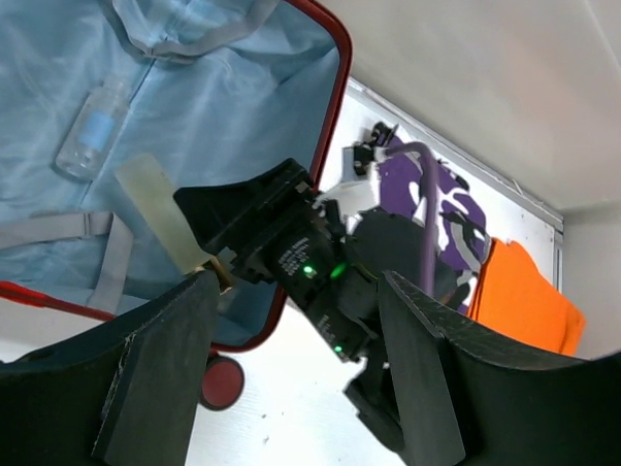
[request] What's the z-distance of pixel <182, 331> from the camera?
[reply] 11.2 cm
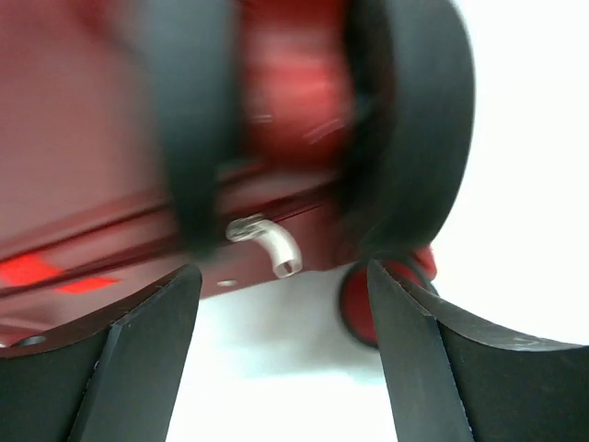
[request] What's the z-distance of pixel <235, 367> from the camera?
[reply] 25.0 cm
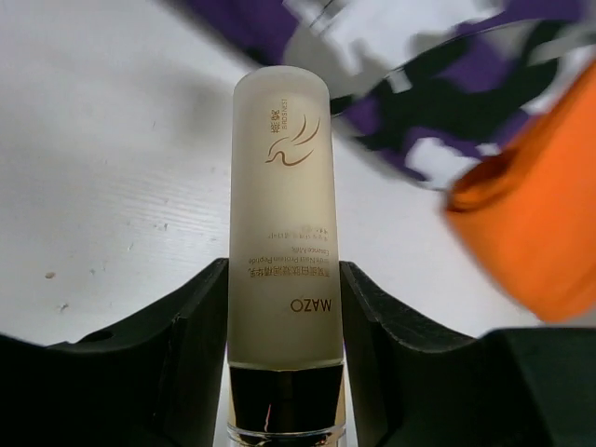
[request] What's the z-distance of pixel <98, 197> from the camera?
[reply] 22.4 cm
